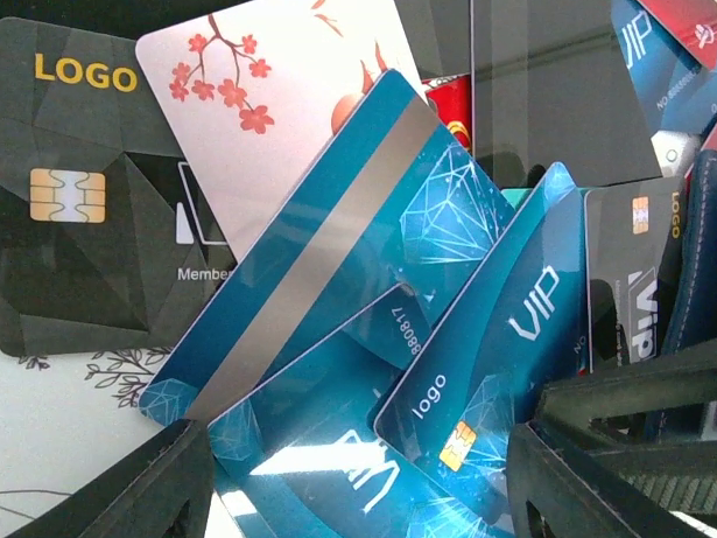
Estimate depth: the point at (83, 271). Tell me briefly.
Close to 86 millimeters.
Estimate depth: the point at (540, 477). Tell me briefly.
Close to 78 millimeters.
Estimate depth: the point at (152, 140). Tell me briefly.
Close to 89 millimeters.
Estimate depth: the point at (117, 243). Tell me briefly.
Close to 88 millimeters.
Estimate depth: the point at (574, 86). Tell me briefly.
Close to 144 millimeters.
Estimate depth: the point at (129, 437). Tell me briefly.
Close to 92 millimeters.
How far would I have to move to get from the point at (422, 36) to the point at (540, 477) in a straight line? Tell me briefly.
95 millimeters or so.
